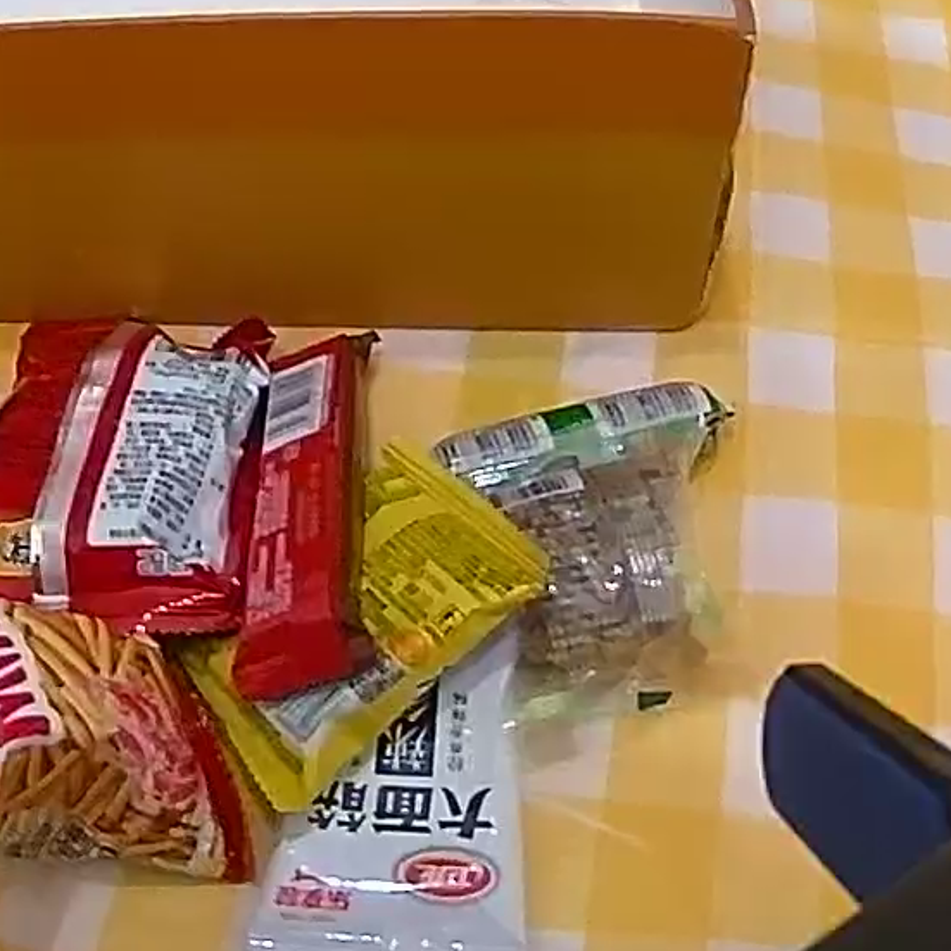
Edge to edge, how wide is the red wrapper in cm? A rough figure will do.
3
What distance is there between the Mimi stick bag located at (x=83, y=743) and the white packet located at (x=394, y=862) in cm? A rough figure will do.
8
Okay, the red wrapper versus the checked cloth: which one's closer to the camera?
red wrapper
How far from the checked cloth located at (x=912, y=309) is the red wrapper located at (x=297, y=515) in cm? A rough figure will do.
21
